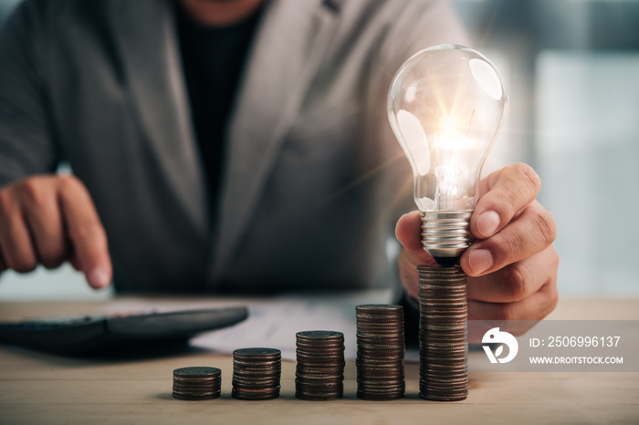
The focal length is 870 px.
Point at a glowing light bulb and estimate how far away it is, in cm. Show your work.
Location: (447, 138)
Opposite edges: (444, 264), (447, 45)
Size in pixels = √((447 - 444)² + (264 - 45)²) = 219 px
Real size ≈ 10.8 cm
Depth = focal length × real size / size in pixels = 870 × 10.8 / 219 = 42.9 cm
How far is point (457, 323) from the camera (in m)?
0.384
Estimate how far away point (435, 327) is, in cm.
38.4
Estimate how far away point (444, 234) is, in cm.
38.5
